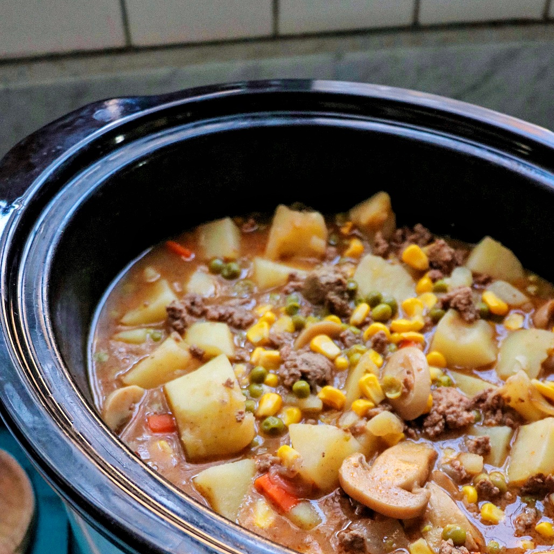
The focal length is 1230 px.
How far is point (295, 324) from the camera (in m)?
0.575
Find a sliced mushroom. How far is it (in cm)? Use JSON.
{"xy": [388, 482], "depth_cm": 49.2}
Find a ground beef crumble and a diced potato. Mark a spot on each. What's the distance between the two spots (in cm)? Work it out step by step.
Ground beef crumble: at (304, 367), depth ≈ 54.4 cm
Diced potato: at (210, 411), depth ≈ 51.3 cm
Difference in the image plane ≈ 4.3 cm
Depth difference = 54.4 - 51.3 = 3.1 cm
Straight-line distance = sqrt(difference in the image plane^2 + depth difference^2) = sqrt(4.3^2 + 3.1^2) = 5.3 cm
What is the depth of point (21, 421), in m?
0.418
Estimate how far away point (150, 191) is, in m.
0.570
